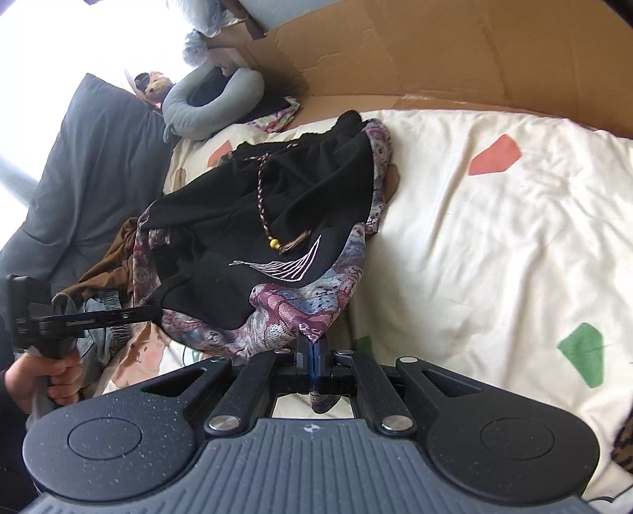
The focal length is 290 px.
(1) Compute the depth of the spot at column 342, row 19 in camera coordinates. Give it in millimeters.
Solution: about 381 millimeters
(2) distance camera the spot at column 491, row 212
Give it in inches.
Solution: about 10.3 inches
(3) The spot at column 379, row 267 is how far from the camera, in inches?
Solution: about 12.3 inches
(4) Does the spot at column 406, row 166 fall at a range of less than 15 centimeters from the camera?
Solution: nope
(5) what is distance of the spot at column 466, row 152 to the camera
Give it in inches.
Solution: about 12.2 inches
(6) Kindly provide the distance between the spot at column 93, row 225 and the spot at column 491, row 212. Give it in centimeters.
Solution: about 89.8 centimeters
